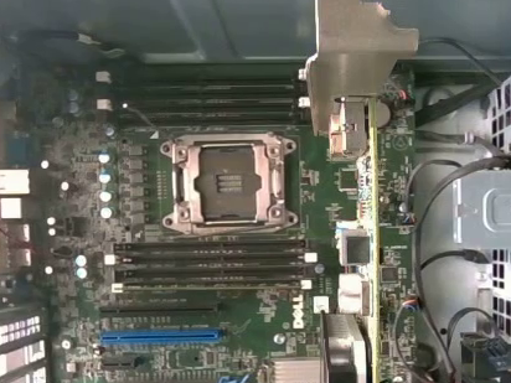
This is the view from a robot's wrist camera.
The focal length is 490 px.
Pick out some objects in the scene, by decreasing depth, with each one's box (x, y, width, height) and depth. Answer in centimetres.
- black cable: [414, 83, 82, 45]; 38.9 cm
- black cable: [420, 249, 70, 20]; 38.7 cm
- blue expansion slot: [100, 328, 122, 18]; 37.7 cm
- black memory slot: [99, 302, 122, 17]; 37.5 cm
- black memory slot: [114, 236, 194, 19]; 37.4 cm
- black memory slot: [118, 250, 186, 15]; 37.4 cm
- black memory slot: [115, 263, 198, 15]; 37.4 cm

